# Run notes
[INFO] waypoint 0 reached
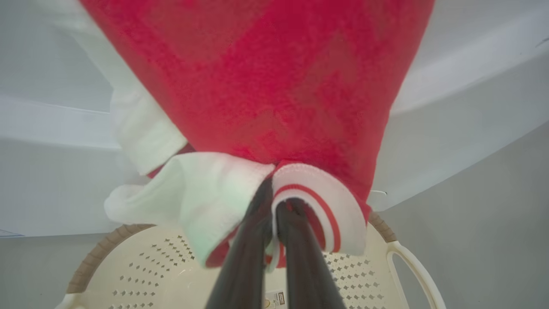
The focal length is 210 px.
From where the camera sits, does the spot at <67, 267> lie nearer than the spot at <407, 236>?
yes
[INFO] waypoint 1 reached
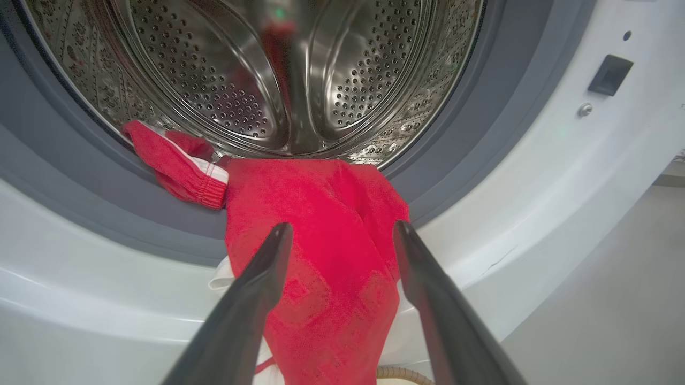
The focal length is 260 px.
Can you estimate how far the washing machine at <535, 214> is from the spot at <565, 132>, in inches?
approx. 2.3in
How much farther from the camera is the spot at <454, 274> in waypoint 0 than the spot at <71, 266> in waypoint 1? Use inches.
7.5in
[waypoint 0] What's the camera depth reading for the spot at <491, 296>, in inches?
approx. 13.0in
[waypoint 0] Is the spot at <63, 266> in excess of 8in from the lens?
yes
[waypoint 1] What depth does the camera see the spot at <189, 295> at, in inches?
approx. 7.2in
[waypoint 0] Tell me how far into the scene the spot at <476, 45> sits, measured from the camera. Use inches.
approx. 7.0in
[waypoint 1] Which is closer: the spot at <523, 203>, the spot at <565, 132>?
the spot at <565, 132>
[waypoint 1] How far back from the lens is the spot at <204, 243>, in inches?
approx. 7.7in
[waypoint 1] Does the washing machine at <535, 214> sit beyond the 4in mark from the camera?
yes
